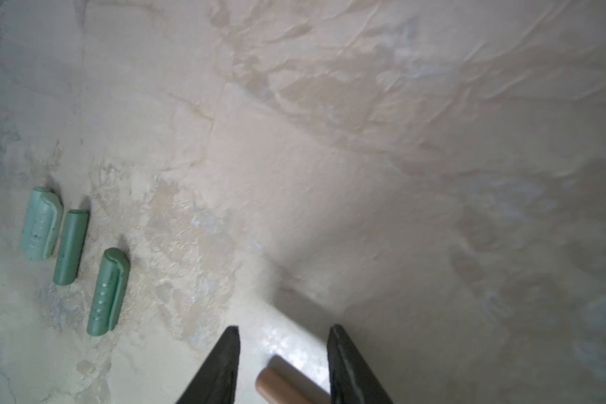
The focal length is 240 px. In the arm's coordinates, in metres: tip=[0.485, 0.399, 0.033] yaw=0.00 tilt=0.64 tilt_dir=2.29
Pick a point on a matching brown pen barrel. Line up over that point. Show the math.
Matching brown pen barrel: pixel (275, 389)
Where the gripper would land: (294, 328)
Gap right in the image ~ -0.008 m
Gap up in the image ~ -0.025 m
Image right, in the arm's axes = (cos(yaw), sin(yaw)) = (cos(0.00), sin(0.00)) = (1.000, 0.000)
Image up, in the arm's axes = (-sin(yaw), cos(yaw)) = (0.000, 1.000)
Move = gap right * image right + gap up * image up = -0.008 * (1.000, 0.000) + (-0.025) * (0.000, 1.000) = (-0.008, -0.025) m
Goal = tip + move = (0.485, 0.399) + (-0.008, -0.025) = (0.477, 0.374) m
Length of the move = sqrt((-0.008)**2 + (-0.025)**2) = 0.026 m
Lined up already (within 0.02 m)? 0.026 >= 0.02, so no
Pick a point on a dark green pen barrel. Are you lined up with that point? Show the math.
Dark green pen barrel: pixel (76, 221)
Where the gripper would land: (294, 328)
Gap right in the image ~ -0.165 m
Gap up in the image ~ 0.042 m
Image right, in the arm's axes = (cos(yaw), sin(yaw)) = (cos(0.00), sin(0.00)) = (1.000, 0.000)
Image up, in the arm's axes = (-sin(yaw), cos(yaw)) = (0.000, 1.000)
Move = gap right * image right + gap up * image up = -0.165 * (1.000, 0.000) + 0.042 * (0.000, 1.000) = (-0.165, 0.042) m
Goal = tip + move = (0.485, 0.399) + (-0.165, 0.042) = (0.320, 0.441) m
Length of the move = sqrt((-0.165)**2 + 0.042**2) = 0.170 m
Lined up (within 0.02 m)? 0.170 >= 0.02, so no
